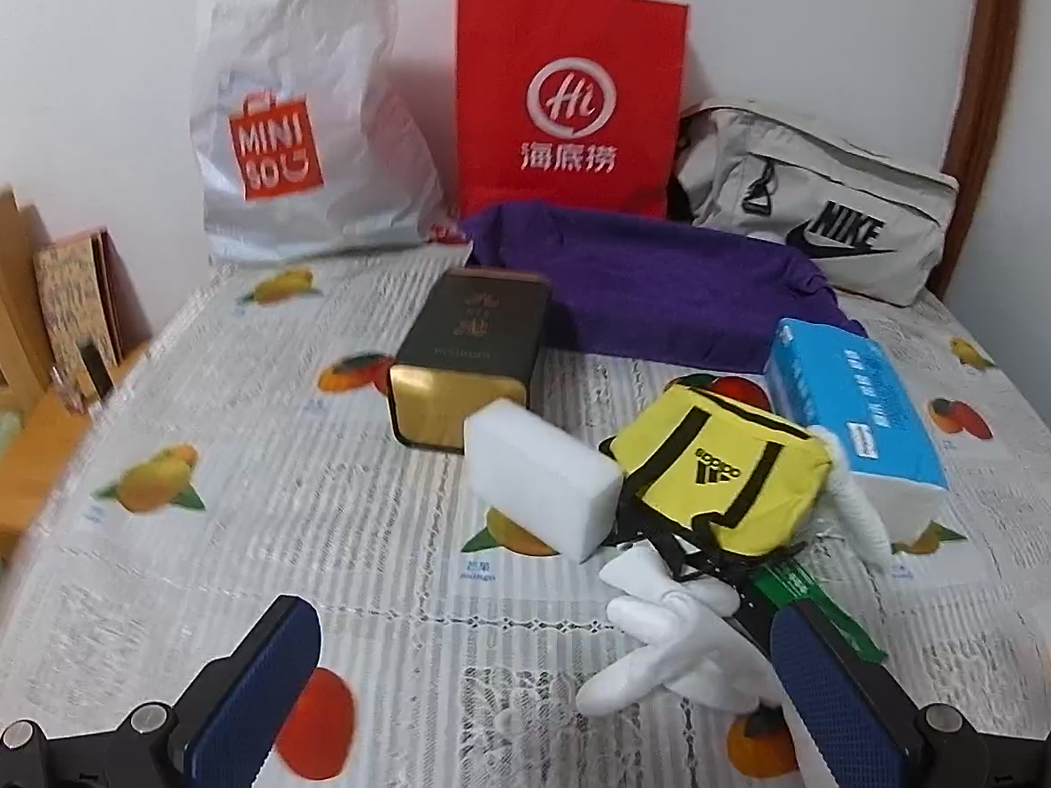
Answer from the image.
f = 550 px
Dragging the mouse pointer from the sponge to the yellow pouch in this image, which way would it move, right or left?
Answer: Right.
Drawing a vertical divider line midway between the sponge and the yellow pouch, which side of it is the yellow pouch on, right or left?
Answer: Right.
